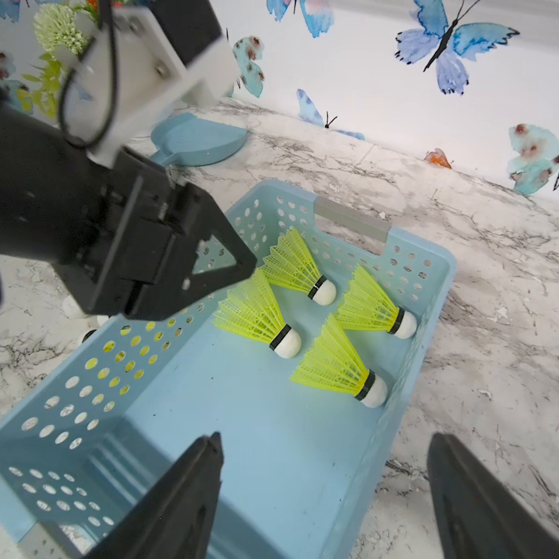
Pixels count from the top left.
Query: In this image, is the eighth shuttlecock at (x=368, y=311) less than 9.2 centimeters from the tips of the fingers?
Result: no
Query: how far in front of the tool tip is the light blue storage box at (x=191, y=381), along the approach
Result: I'd say 0.15 meters.
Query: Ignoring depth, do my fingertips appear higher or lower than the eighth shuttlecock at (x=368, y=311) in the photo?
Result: The fingertips are lower in the photo.
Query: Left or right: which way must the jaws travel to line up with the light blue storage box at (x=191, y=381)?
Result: The light blue storage box at (x=191, y=381)? left.
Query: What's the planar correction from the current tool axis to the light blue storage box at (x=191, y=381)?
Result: Move the gripper 0.12 meters left and 0.12 meters down.
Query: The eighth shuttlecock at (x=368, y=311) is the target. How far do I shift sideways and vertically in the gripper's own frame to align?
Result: The alignment correction needed for the eighth shuttlecock at (x=368, y=311) in the gripper frame is 0.05 meters right and 0.07 meters down.
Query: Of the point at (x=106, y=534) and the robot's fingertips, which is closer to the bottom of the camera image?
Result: The point at (x=106, y=534) is closer to the bottom edge than the robot's fingertips.
